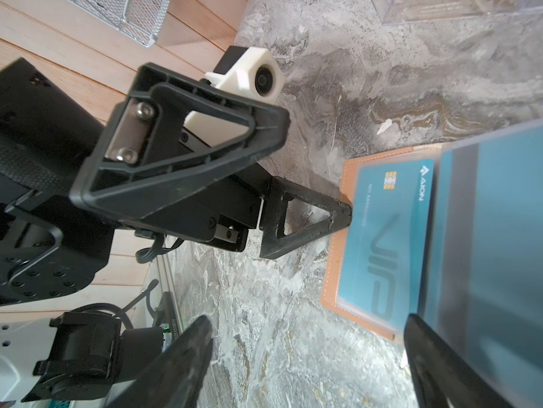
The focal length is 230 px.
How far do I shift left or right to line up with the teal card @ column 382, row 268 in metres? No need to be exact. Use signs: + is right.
+0.05
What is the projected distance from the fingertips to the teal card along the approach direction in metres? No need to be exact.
0.04
